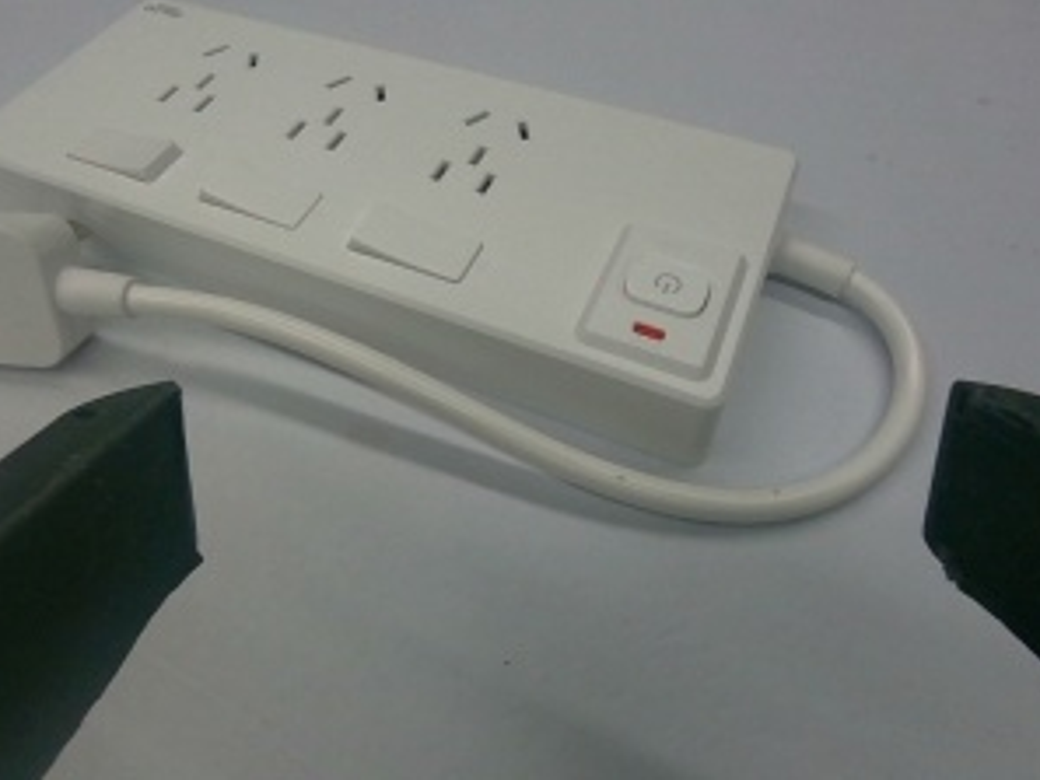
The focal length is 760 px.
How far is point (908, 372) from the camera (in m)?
0.180
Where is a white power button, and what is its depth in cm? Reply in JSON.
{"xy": [670, 285], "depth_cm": 16.9}
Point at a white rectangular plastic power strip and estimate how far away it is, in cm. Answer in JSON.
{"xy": [505, 229], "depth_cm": 18.4}
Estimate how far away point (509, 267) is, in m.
0.177
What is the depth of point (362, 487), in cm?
17.2
